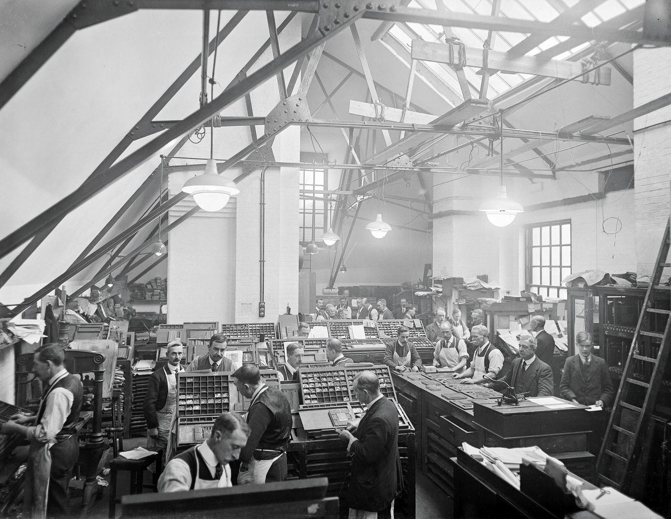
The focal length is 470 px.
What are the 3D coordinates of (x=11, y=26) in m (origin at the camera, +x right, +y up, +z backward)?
(-2.13, 1.53, -3.11)

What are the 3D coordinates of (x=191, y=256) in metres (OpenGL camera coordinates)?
(-3.40, 0.07, -11.16)

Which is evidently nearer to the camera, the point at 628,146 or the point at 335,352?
the point at 335,352

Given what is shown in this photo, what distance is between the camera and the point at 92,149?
17.6 feet

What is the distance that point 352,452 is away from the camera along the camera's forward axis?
3861mm

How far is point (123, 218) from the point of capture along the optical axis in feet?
35.5

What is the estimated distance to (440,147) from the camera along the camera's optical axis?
15.2 metres

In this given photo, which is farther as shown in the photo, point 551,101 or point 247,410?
point 551,101

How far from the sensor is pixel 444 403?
5.49 m

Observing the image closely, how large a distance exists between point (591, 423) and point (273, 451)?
3.05 metres

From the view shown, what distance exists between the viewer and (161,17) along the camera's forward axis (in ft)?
15.8

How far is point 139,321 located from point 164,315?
3.20 feet

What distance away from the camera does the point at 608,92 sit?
941 centimetres

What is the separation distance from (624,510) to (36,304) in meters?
7.80

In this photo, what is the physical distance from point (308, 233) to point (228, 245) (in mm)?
9075

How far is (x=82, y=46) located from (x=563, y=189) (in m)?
11.7

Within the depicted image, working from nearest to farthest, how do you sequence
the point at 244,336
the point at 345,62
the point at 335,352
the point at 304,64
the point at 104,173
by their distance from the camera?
1. the point at 104,173
2. the point at 335,352
3. the point at 244,336
4. the point at 304,64
5. the point at 345,62

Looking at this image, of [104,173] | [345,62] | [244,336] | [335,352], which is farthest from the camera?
[345,62]

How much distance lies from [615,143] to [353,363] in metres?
6.50

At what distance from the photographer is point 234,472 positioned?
11.7 feet

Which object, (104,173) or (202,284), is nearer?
(104,173)

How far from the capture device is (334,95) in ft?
52.5

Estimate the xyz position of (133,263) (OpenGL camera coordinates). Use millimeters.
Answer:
(-6997, -145, -16422)
